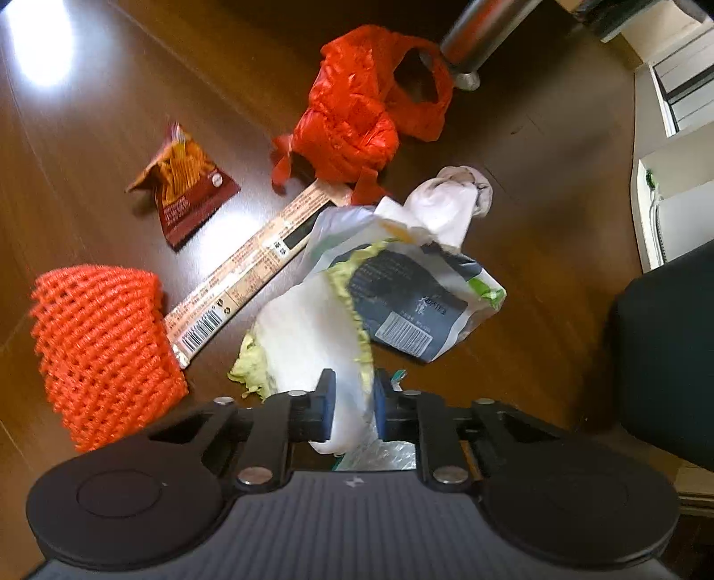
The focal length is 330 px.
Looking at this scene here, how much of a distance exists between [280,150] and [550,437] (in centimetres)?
23.6

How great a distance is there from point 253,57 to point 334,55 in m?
0.091

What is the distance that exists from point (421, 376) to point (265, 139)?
20.5 cm

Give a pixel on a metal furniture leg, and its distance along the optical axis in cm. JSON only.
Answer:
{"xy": [477, 40], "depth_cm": 23.5}

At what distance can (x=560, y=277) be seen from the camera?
0.283 metres

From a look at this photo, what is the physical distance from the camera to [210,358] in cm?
20.5

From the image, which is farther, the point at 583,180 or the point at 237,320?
the point at 583,180

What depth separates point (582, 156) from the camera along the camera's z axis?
0.354 metres

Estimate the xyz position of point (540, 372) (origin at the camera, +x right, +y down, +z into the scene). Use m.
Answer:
(0.168, 0.066, 0.253)

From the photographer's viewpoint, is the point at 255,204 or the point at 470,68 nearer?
the point at 255,204

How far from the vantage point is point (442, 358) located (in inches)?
9.00

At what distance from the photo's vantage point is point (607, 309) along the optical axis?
12.17 inches

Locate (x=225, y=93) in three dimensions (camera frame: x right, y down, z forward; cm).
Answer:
(-10.0, -16.4, 22.1)

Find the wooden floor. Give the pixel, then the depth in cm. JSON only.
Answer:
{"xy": [111, 147], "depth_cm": 18.7}

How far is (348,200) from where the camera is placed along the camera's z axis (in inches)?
9.24

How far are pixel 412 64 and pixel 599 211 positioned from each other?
29.9 cm

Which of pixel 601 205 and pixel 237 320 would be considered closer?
pixel 237 320

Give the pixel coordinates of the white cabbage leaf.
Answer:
(312, 330)

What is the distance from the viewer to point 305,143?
8.45 inches

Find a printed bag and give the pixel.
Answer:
(411,294)

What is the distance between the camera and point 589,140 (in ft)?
1.237
